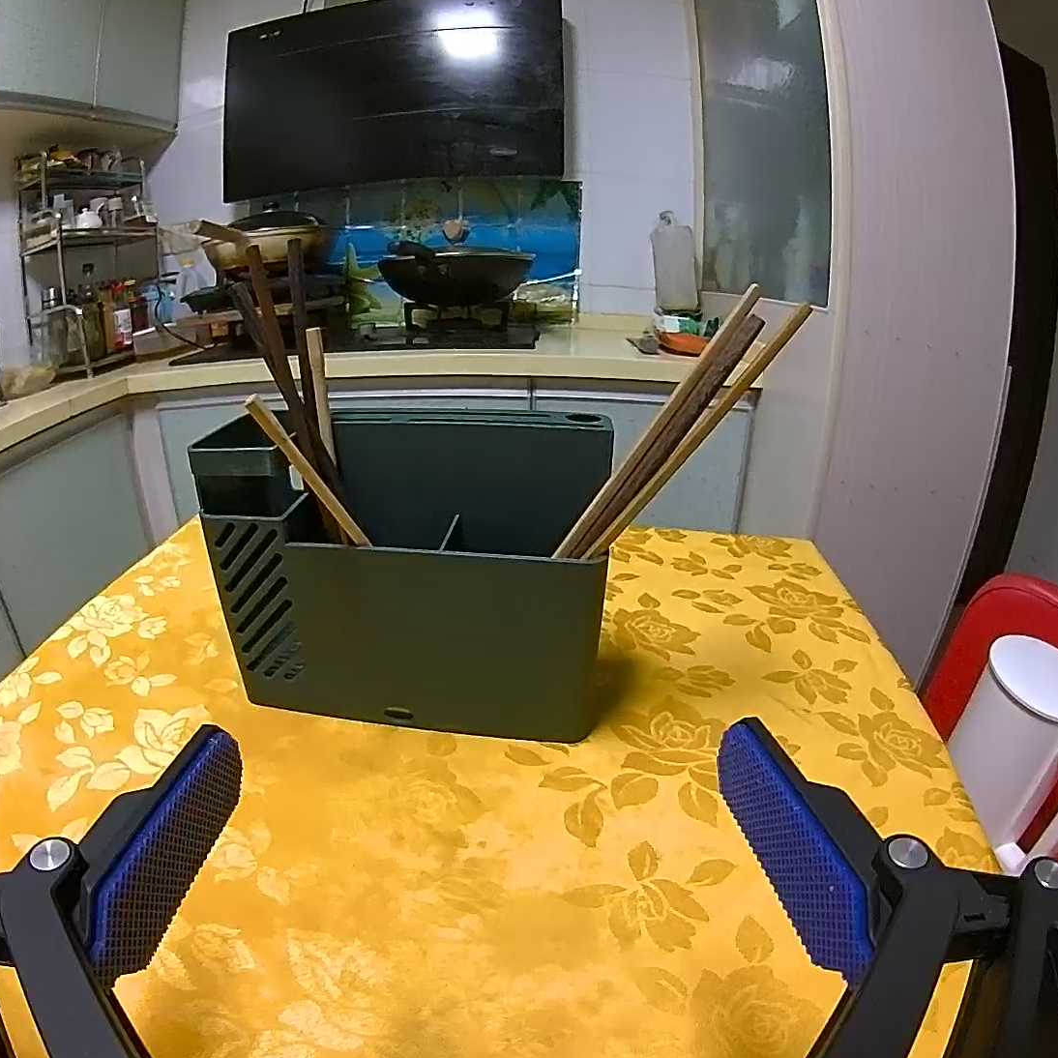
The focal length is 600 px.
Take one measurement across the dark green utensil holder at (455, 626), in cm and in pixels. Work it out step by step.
Real size ~ 17.2 cm
Edges: (387, 722), (402, 410)
Size in pixels = sqrt((402 - 387)**2 + (722 - 410)**2) = 312 px
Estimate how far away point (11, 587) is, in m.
0.749
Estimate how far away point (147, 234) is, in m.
1.251
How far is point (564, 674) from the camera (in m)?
0.294
